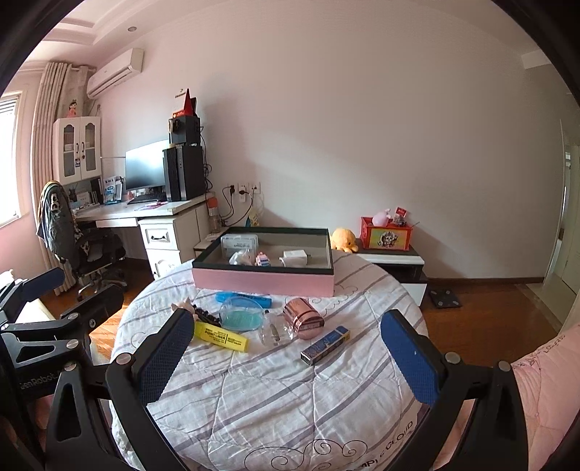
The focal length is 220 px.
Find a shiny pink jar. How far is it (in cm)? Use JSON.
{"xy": [303, 319], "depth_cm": 29.7}
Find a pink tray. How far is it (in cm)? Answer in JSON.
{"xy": [263, 283], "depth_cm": 41.3}
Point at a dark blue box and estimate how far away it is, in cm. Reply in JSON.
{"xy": [325, 345], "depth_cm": 27.7}
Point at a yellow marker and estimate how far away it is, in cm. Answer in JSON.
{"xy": [222, 337], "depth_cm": 28.9}
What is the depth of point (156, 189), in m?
1.604
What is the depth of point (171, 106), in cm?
140.5
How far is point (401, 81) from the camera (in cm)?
111.4
